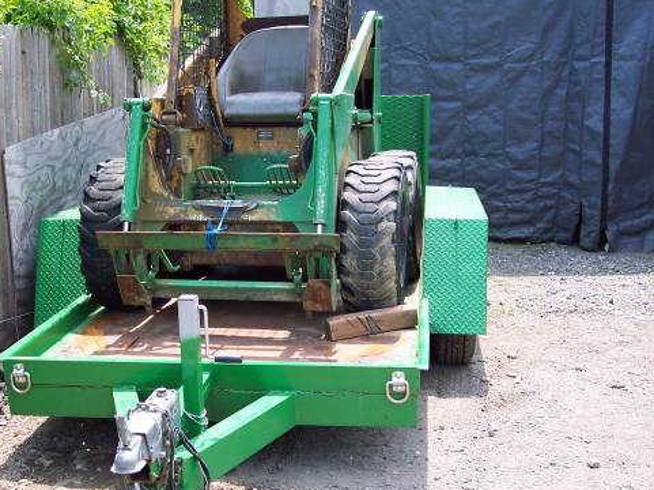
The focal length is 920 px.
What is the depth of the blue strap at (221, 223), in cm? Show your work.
Opposite edges: (232, 200), (207, 246)
Physical size ≈ 29.1 cm
Size in pixels = √((232 − 207)² + (246 − 200)²) = 52 px
Depth = focal length × physical size / size in pixels = 920 × 29.1 / 52 = 514.8 cm
